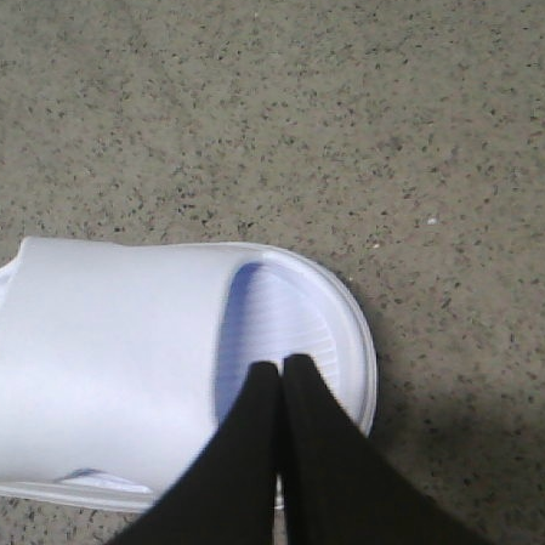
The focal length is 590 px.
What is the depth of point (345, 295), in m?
0.207
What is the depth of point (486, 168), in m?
0.247
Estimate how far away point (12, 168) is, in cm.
33.1
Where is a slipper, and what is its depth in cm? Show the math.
Position in the image: (68, 375)
Edge pixels: (128, 510), (135, 247)
Span in the image = √((135 - 128)² + (510 - 247)²) = 263 px
Real span ≈ 9.2 cm
Depth = focal length · real span / span in the image = 590 · 9.2 / 263 = 20.6 cm
